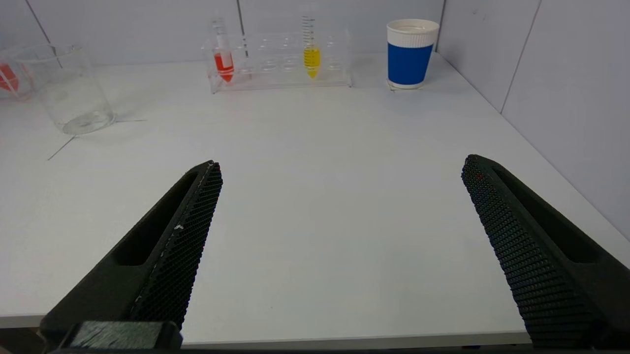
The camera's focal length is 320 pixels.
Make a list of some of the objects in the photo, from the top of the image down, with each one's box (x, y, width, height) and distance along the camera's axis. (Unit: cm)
1. tube with yellow liquid: [302, 13, 18, 66], 50.9 cm
2. tube with red liquid: [211, 17, 23, 66], 51.5 cm
3. blue paper cup: [387, 19, 53, 70], 46.3 cm
4. clear test tube rack: [202, 30, 150, 64], 54.4 cm
5. clear glass beaker: [13, 44, 102, 91], 40.1 cm

